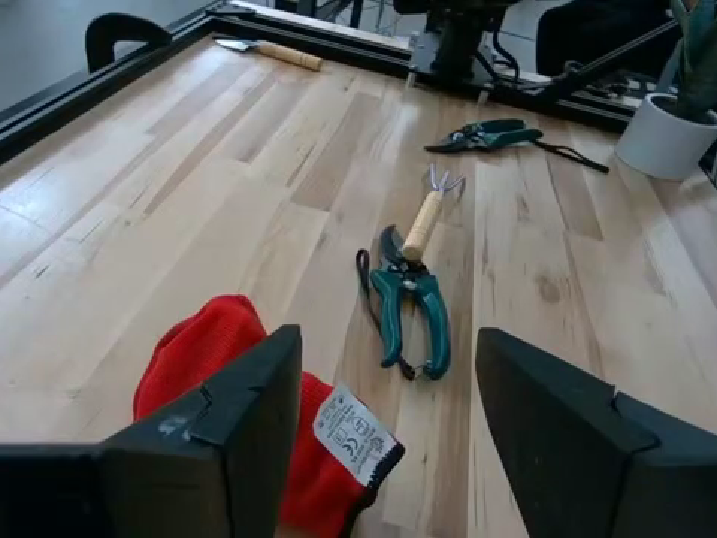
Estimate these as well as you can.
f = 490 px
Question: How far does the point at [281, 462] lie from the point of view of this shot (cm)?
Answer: Somewhere near 8.5 centimeters.

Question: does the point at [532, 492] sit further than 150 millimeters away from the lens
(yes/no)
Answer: no

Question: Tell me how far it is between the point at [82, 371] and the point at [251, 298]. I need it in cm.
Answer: It's about 11.5 centimeters.

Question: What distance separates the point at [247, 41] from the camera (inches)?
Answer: 27.9 inches from the camera.

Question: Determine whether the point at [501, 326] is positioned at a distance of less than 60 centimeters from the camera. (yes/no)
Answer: yes

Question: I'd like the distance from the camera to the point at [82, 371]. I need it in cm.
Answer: It's 27.7 centimeters away.

